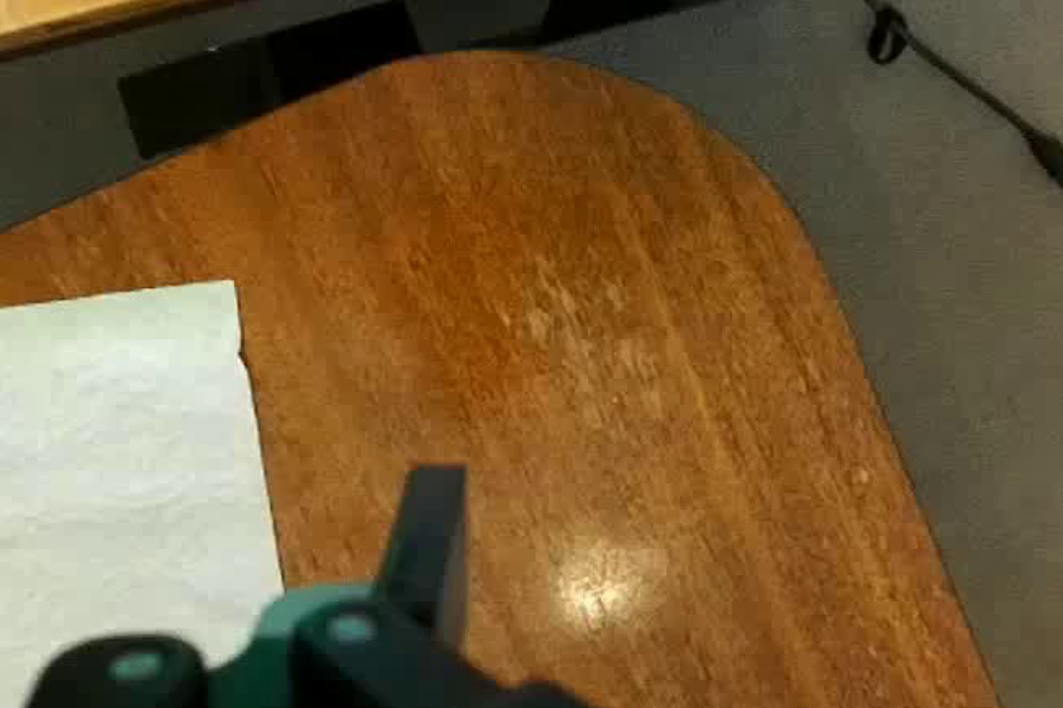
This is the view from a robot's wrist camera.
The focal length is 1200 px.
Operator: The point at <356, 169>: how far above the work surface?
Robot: Its height is 0.0 centimeters.
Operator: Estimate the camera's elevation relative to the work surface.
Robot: The camera is at 43.8 centimeters.
